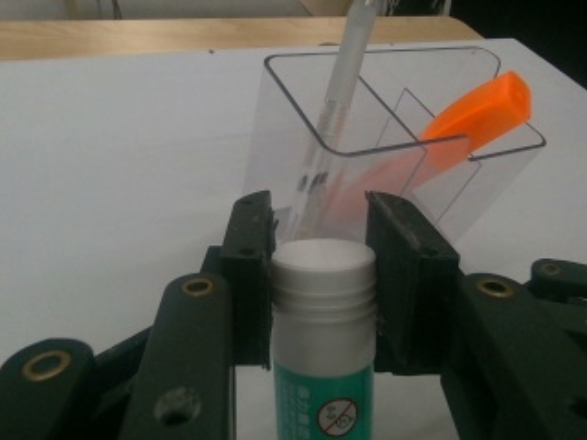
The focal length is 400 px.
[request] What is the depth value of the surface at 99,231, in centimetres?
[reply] around 20.8cm
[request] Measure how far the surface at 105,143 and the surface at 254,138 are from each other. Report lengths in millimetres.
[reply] around 122mm
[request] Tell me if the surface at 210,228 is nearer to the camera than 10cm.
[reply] no
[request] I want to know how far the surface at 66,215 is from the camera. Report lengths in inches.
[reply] around 8.3in
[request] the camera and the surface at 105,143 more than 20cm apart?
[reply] yes
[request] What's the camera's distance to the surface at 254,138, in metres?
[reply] around 0.183m
